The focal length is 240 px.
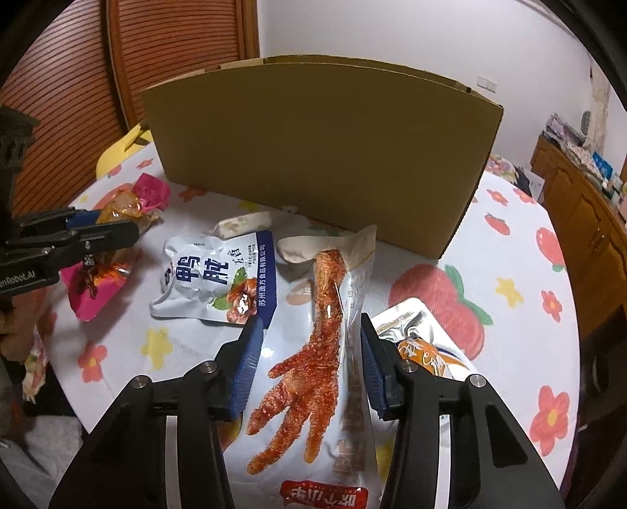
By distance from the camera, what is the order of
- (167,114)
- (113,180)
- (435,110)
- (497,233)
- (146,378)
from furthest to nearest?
(113,180) → (497,233) → (167,114) → (435,110) → (146,378)

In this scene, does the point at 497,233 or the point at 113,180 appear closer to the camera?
the point at 497,233

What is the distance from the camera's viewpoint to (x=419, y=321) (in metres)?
0.130

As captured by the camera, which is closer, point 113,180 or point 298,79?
point 298,79

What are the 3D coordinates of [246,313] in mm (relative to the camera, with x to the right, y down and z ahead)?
(-35, 32, 136)

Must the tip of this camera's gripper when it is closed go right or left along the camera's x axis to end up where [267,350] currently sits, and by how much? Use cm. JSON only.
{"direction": "left", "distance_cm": 2.4}

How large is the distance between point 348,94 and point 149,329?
0.188 metres

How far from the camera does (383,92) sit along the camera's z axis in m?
0.099

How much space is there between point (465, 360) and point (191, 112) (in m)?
0.267

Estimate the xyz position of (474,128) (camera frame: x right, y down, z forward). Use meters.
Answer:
(0.087, -0.068, 0.089)

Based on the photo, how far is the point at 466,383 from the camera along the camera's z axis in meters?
0.063

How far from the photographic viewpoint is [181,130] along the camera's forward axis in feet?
0.583

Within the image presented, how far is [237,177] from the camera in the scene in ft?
0.647

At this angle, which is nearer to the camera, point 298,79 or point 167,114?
point 298,79

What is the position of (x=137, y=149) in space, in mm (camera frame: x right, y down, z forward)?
(-525, -339, 552)

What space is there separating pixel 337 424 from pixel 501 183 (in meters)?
0.378

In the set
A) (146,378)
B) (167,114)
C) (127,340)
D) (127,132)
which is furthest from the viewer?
(127,132)

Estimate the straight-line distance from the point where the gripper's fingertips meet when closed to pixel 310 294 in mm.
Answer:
24

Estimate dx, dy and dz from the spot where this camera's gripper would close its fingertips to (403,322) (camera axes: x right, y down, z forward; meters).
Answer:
(0.056, 0.001, 0.002)

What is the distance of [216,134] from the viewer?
0.547 feet

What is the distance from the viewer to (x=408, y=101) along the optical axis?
0.097 metres

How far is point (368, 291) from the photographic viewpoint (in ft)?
0.501

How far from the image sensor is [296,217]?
0.199 m

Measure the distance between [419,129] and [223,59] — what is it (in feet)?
3.997

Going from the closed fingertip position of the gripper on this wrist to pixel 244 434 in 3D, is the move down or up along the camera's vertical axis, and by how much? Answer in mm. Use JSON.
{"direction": "down", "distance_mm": 50}

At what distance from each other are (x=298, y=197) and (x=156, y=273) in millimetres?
127

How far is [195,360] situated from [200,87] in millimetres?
190
